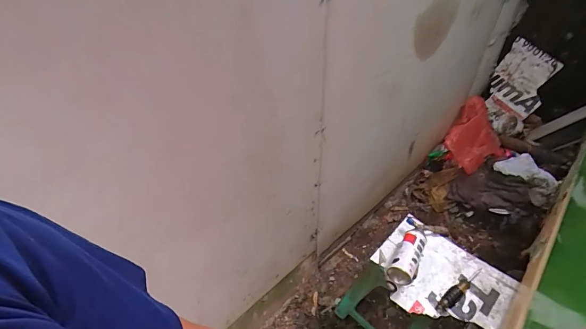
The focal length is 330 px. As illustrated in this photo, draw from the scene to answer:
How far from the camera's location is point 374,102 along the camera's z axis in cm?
112.5

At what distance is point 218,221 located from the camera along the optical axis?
0.767 m

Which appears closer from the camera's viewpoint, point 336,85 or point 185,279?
point 185,279

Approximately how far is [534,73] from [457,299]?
1.410m

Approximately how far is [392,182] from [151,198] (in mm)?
1158

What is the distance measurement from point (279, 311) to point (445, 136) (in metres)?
1.127

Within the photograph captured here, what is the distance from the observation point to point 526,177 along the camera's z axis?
5.095 feet

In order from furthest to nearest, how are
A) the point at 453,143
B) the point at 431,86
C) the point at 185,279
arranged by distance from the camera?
the point at 453,143 → the point at 431,86 → the point at 185,279

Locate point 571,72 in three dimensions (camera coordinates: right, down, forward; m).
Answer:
(1.332, -0.441, 1.586)

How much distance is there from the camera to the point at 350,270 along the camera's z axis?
143.3 centimetres

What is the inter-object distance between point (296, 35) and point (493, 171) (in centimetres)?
142.9

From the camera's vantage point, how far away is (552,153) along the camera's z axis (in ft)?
5.217

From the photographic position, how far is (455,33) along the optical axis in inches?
49.77

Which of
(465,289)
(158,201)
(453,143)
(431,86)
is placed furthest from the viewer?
(453,143)

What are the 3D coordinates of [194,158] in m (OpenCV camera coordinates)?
(-0.173, -0.010, 0.582)

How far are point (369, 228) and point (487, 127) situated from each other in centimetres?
74.5

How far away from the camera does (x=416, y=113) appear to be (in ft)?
4.375

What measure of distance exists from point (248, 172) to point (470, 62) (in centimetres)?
135.7

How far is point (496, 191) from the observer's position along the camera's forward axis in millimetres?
1506

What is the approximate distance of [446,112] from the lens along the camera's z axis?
5.097 feet

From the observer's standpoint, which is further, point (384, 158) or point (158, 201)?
point (384, 158)

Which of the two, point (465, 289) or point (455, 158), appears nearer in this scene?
point (465, 289)

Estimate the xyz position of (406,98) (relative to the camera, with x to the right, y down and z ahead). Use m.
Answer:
(0.415, -0.240, 1.213)
